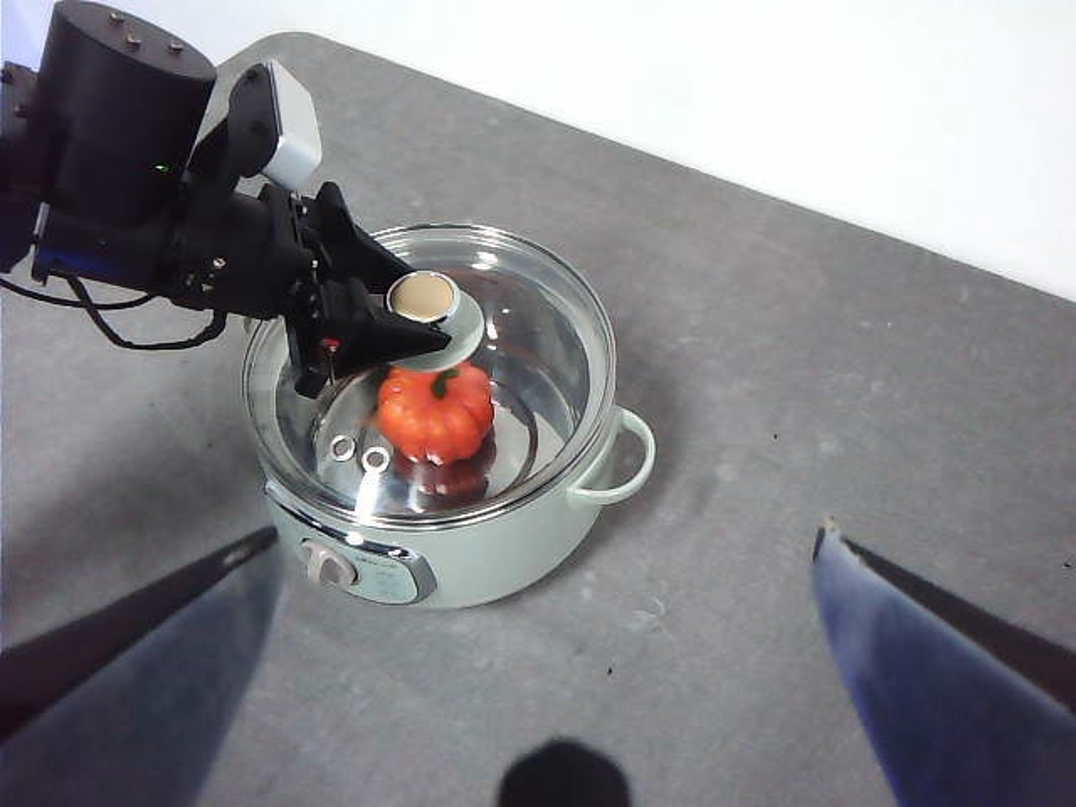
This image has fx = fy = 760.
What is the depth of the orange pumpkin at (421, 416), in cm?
52.0
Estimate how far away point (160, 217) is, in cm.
34.4
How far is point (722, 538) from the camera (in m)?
0.570
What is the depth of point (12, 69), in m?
0.311
